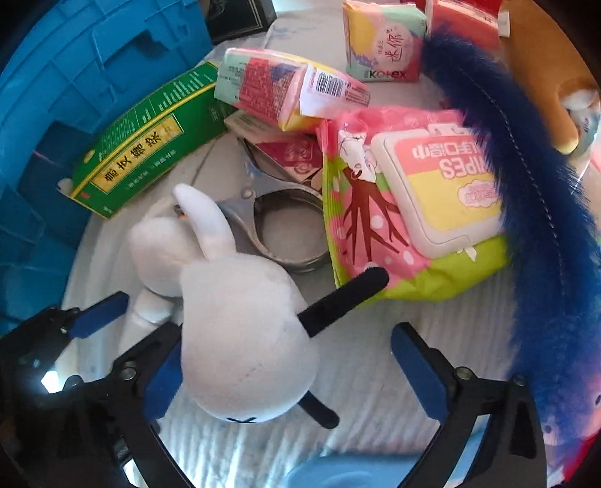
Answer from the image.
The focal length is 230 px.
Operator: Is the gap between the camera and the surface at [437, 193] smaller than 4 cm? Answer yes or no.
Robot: no
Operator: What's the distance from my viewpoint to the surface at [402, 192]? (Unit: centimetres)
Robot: 8.5
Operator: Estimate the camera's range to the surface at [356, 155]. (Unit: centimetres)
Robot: 9.1
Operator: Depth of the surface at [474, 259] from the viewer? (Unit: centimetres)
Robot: 7.9
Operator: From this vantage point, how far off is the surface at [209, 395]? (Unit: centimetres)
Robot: 5.9
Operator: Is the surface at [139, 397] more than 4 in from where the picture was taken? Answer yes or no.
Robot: no
